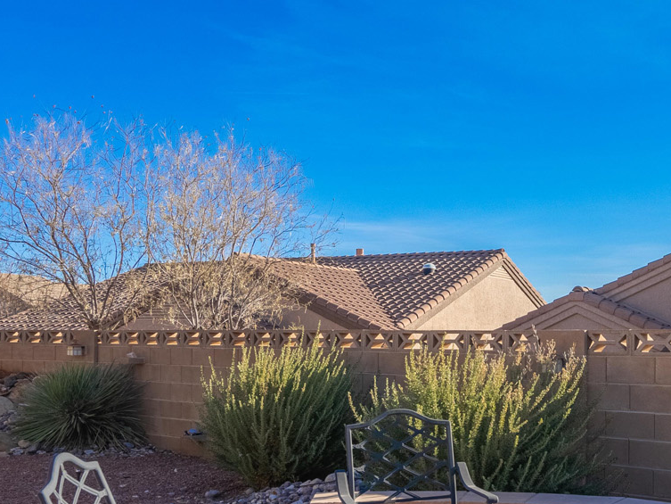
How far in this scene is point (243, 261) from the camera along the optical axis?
14291 mm

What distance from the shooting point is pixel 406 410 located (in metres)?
4.39

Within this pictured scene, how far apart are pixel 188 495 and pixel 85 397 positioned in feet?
9.87

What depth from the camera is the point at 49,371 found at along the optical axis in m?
11.1

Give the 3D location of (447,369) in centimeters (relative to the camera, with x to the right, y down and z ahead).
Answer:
(73, 77, 547)

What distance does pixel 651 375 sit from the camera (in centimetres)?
573

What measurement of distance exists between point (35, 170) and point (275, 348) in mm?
6717

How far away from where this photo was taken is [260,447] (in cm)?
691

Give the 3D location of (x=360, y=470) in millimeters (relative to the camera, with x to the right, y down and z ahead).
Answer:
(154, 1310, 5091)

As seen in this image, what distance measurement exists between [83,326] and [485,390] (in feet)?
41.5

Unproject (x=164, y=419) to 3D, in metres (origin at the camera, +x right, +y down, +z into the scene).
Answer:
(-1.77, 1.85, 9.80)

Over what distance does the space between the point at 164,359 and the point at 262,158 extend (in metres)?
4.93

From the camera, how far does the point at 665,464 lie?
18.4 feet

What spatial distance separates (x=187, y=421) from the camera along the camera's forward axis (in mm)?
9489

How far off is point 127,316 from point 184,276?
4.30 ft

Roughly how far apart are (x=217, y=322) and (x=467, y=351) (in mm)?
8219

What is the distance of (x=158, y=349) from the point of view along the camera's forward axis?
10.1 m

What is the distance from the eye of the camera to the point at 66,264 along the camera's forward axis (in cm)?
1439
